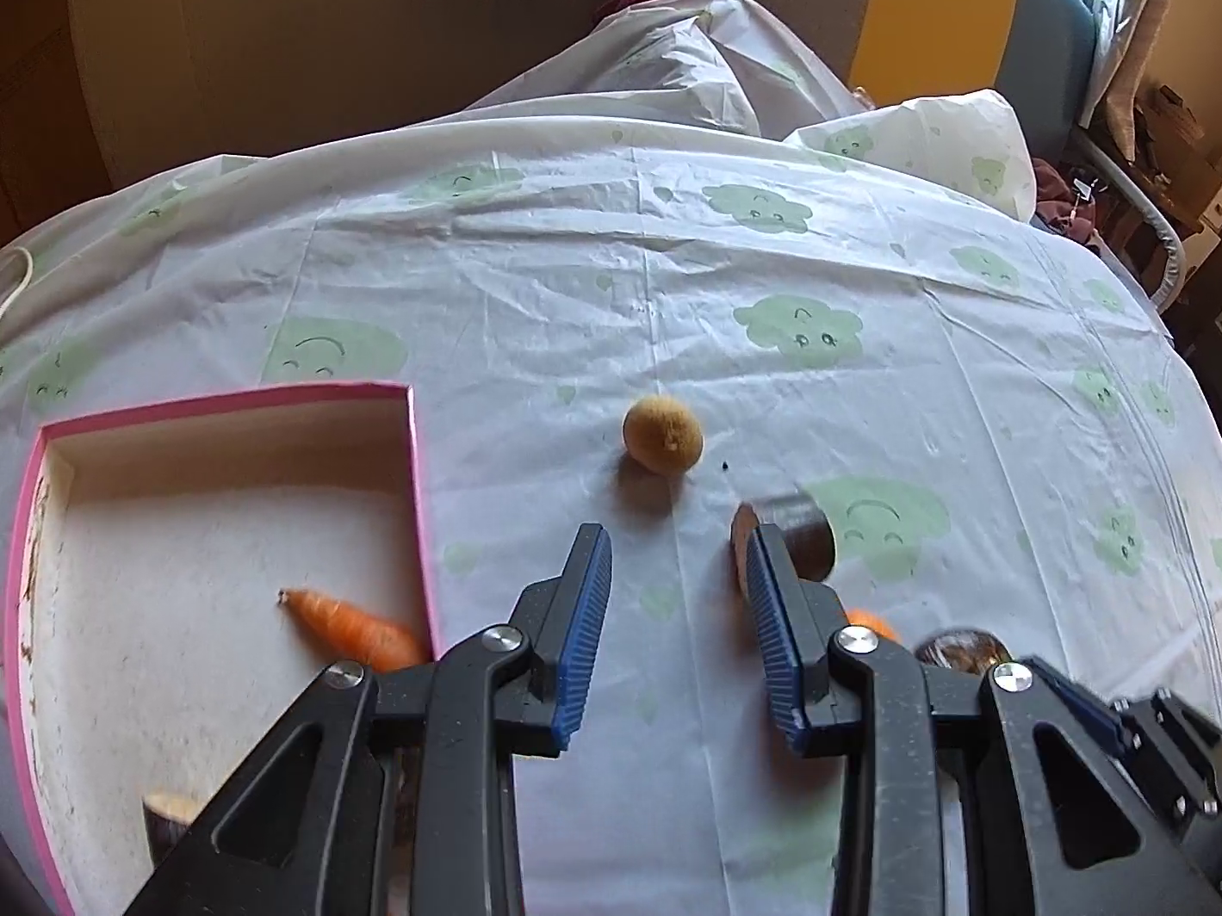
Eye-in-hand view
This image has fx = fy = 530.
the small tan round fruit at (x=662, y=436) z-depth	17.6 centimetres
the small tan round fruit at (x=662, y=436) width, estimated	2.9 centimetres
